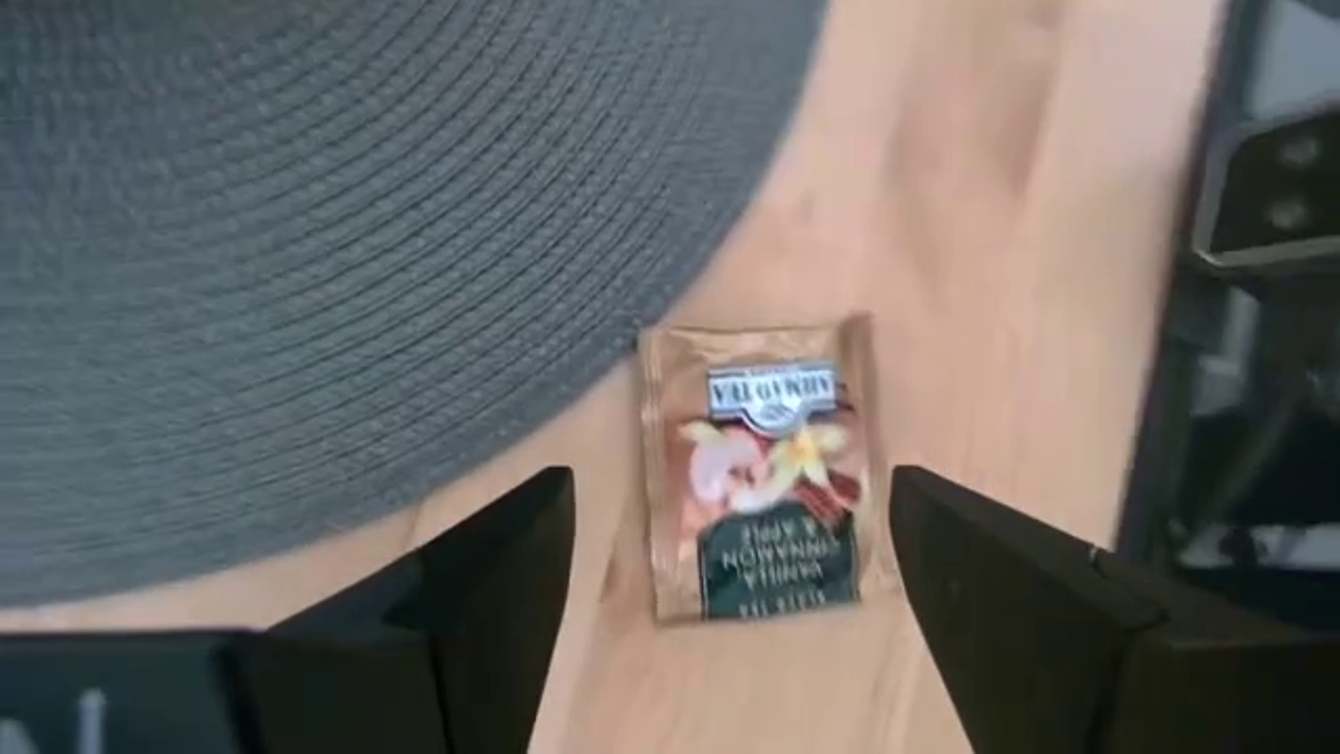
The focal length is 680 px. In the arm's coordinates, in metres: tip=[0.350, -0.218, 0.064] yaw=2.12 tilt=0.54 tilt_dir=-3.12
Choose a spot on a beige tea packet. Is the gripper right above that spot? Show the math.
Beige tea packet: pixel (758, 493)
Where the gripper would land: (646, 486)
Gap right in the picture ≈ 0.028 m
Gap up in the picture ≈ -0.002 m
Picture right, in the arm's axes = (cos(yaw), sin(yaw)) = (cos(2.12), sin(2.12)) = (-0.522, 0.853)
Picture up, in the arm's axes = (-sin(yaw), cos(yaw)) = (-0.853, -0.522)
Move = gap right · picture right + gap up · picture up = 0.028 · (-0.522, 0.853) + (-0.002) · (-0.853, -0.522) = (-0.013, 0.025) m
Goal = tip + move = (0.350, -0.218) + (-0.013, 0.025) = (0.337, -0.193) m
Length of the move = √((-0.013)² + 0.025²) = 0.028 m
Lined up (within 0.02 m)? 0.028 ≥ 0.02, so no
